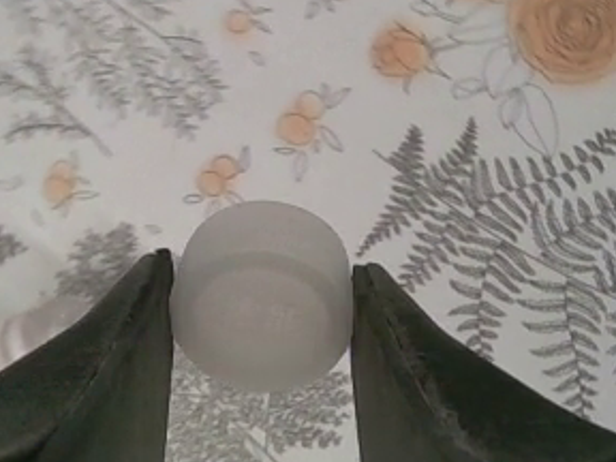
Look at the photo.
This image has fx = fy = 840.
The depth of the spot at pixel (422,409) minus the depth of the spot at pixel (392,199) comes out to -20.9 cm.
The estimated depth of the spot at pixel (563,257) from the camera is 28.6 cm.
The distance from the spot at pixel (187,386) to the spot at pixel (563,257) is 14.4 cm.
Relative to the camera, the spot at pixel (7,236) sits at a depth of 32.3 cm.
